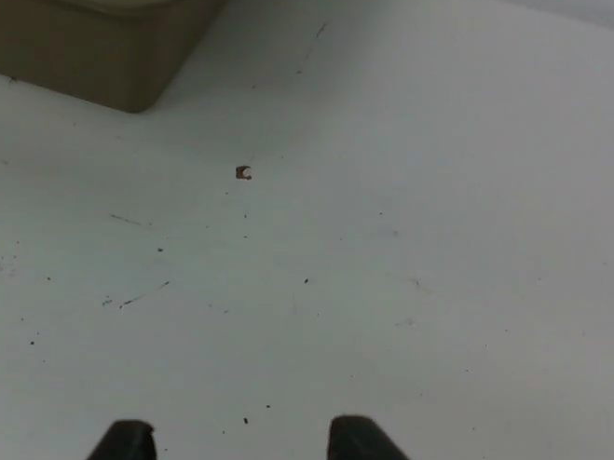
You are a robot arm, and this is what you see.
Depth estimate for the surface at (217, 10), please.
Looks like 49.0 centimetres.
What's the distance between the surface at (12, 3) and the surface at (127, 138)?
They're about 8.6 centimetres apart.
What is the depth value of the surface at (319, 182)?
Somewhere near 42.0 centimetres.
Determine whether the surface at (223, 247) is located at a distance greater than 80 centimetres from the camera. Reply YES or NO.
NO
